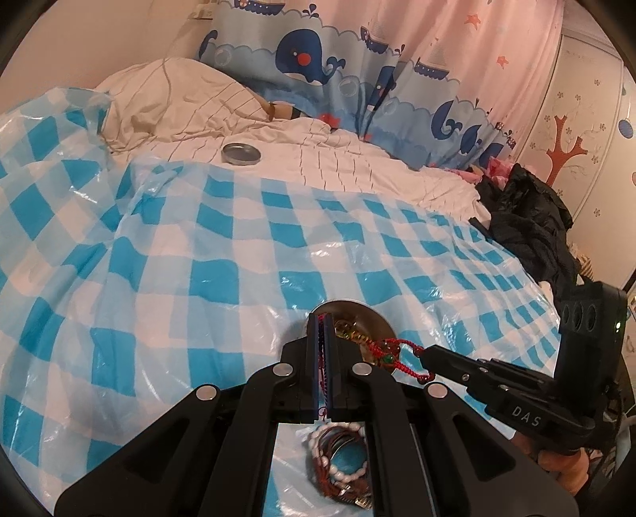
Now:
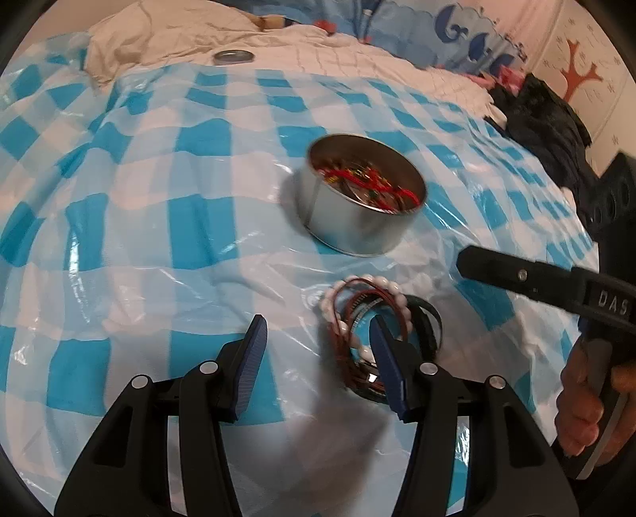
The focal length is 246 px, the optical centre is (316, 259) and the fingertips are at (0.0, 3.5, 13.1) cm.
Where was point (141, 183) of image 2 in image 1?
[161, 323]
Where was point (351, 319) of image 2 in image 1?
[330, 454]
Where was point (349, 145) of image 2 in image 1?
[339, 309]
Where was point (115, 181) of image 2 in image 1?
[136, 314]
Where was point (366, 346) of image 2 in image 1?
[341, 472]
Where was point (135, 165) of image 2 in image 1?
[153, 298]
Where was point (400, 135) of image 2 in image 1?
[387, 276]
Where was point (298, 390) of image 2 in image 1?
[293, 498]
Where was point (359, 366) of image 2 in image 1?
[335, 486]
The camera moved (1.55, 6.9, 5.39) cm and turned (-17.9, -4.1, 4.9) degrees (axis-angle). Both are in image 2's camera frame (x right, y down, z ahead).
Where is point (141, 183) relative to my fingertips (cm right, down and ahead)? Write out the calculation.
In image 1: (161, 323)
Lens distortion: too large to triangulate
Estimated depth ≈ 15.3 cm
Right of the camera ≈ -14.0 cm
Down from the camera ≈ -6.0 cm
Offset = (right, down, depth) - fingertips = (-14.0, -6.0, 15.3) - (0.0, 3.5, 13.1) = (-14.0, -9.5, 2.2) cm
Would closing now pinch that exact spot? no
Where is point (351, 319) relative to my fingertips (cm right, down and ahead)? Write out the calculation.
In image 1: (330, 454)
Lens distortion: too large to triangulate
Estimated depth ≈ 14.4 cm
Right of the camera ≈ 2.1 cm
Down from the camera ≈ 3.7 cm
Offset = (right, down, depth) - fingertips = (2.1, 3.7, 14.4) - (0.0, 3.5, 13.1) = (2.1, 0.2, 1.3) cm
Would closing now pinch that exact spot? maybe
